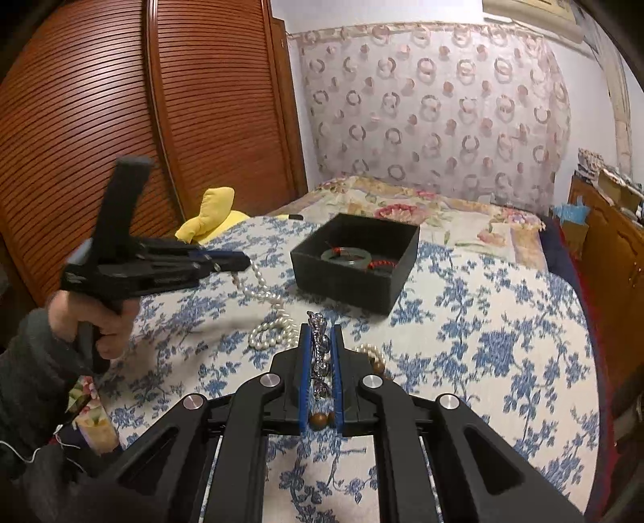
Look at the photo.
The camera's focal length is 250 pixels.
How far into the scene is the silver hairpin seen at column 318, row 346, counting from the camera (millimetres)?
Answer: 114 mm.
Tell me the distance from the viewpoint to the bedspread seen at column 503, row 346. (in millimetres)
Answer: 205 mm.
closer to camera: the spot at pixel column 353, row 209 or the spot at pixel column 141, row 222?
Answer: The spot at pixel column 141, row 222.
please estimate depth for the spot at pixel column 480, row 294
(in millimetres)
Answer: 274 mm.
